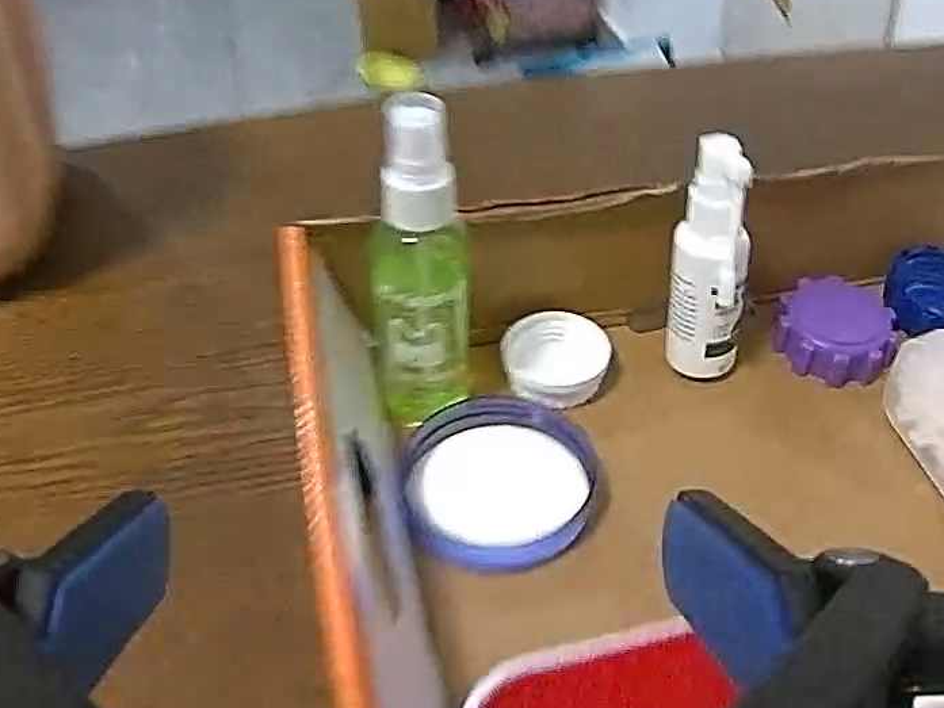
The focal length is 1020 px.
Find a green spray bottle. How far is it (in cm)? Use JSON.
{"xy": [419, 276], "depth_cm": 32.9}
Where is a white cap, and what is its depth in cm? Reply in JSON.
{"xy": [557, 358], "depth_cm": 37.7}
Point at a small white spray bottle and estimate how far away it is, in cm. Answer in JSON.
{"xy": [713, 259], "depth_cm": 34.4}
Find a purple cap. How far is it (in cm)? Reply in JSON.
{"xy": [834, 326], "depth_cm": 37.7}
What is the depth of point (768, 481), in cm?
34.2
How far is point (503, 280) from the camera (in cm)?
38.4
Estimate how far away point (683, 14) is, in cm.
172.1
